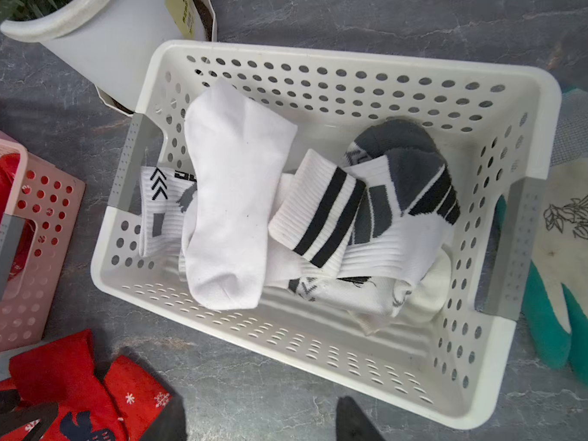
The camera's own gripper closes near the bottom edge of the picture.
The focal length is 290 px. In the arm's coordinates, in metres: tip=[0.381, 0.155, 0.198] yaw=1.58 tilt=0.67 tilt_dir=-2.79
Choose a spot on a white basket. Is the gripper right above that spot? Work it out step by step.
White basket: at (335, 358)
Where the gripper would land: (297, 359)
Error right in the image ≈ 0.024 m
Error up in the image ≈ -0.003 m
Image right, in the arm's axes = (cos(yaw), sin(yaw)) = (cos(1.58), sin(1.58)) = (-0.009, 1.000)
Image up, in the arm's axes = (-sin(yaw), cos(yaw)) = (-1.000, -0.009)
Move = error right · image right + error up · image up = 0.024 · (-0.009, 1.000) + (-0.003) · (-1.000, -0.009) = (0.003, 0.024) m
Target = tip + move = (0.381, 0.155) + (0.003, 0.024) = (0.384, 0.179) m
Distance to move = √(0.003² + 0.024²) = 0.024 m
Lined up (within 0.02 m)? 0.024 ≥ 0.02, so no
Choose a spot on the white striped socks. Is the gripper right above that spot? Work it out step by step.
White striped socks: at (319, 211)
Where the gripper would land: (297, 359)
Error right in the image ≈ 0.016 m
Error up in the image ≈ 0.096 m
Image right, in the arm's axes = (cos(yaw), sin(yaw)) = (cos(1.58), sin(1.58)) = (-0.009, 1.000)
Image up, in the arm's axes = (-sin(yaw), cos(yaw)) = (-1.000, -0.009)
Move = error right · image right + error up · image up = 0.016 · (-0.009, 1.000) + 0.096 · (-1.000, -0.009) = (-0.096, 0.015) m
Target = tip + move = (0.381, 0.155) + (-0.096, 0.015) = (0.285, 0.170) m
Distance to move = √((-0.096)² + 0.015²) = 0.097 m
Lined up (within 0.02 m)? 0.097 ≥ 0.02, so no
